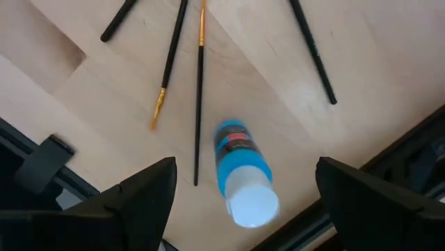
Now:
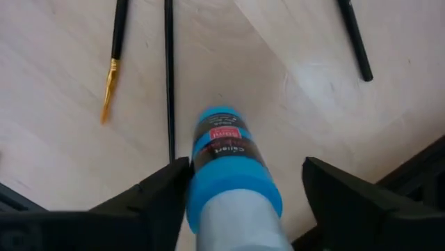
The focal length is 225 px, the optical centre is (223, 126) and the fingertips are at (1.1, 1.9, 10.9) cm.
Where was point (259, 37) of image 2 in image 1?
[260, 75]
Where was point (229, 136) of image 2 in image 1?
[239, 139]
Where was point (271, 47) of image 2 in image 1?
[267, 82]
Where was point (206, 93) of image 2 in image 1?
[223, 111]
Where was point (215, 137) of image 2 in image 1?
[231, 139]
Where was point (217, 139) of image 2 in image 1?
[232, 141]
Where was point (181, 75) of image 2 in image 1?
[206, 99]
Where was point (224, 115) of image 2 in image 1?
[236, 126]
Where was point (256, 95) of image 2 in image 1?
[257, 113]
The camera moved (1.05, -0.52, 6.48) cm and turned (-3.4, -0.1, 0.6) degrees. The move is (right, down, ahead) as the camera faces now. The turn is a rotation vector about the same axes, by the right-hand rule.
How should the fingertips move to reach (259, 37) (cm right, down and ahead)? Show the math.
Match in image 1: (260, 75)
Lens distortion: small
With the camera's turn undone = (260, 75) rotated by (3.4, 0.1, -0.6) degrees = (260, 60)
Parallax in y = 60 - 37 = 23 px
Pixels from centre = 60 - 126 = -66 px
Depth = (focal length * move down - pixels from centre * move ahead) / parallax = (225 * (-0.52) - (-66) * 6.48) / 23 = (-117 - (-427.68)) / 23 = 310.68 / 23 = 13.5 cm
Right of the camera = (x - centre x) * depth / focal length = (259 - 223) * 13.5 / 225 = 2.2 cm
Down from the camera = (y - centre y) * depth / focal length = (37 - 126) * 13.5 / 225 = -5.3 cm
Offset = (right, down, depth) - fingertips = (2.2, -5.3, 13.5) - (1.1, 1.9, 10.9) = (1.1, -7.2, 2.6) cm
If I closed now, would that point be between the fingertips? no
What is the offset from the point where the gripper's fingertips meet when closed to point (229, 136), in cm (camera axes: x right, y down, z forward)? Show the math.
Match in image 1: (239, 139)
Lens distortion: small
With the camera's turn undone = (239, 139) rotated by (3.4, 0.1, -0.6) degrees = (239, 125)
Parallax in y = 125 - 136 = -11 px
Pixels from centre = 125 - 126 = -1 px
Depth = (focal length * move down - pixels from centre * move ahead) / parallax = (225 * (-0.52) - (-1) * 6.48) / (-11) = (-117 - (-6.48)) / (-11) = -110.52 / (-11) = 10.0 cm
Right of the camera = (x - centre x) * depth / focal length = (229 - 223) * 10.0 / 225 = 0.3 cm
Down from the camera = (y - centre y) * depth / focal length = (136 - 126) * 10.0 / 225 = 0.4 cm
Offset = (right, down, depth) - fingertips = (0.3, 0.4, 10.0) - (1.1, 1.9, 10.9) = (-0.8, -1.5, -0.9) cm
If I closed now, would that point be between the fingertips? maybe
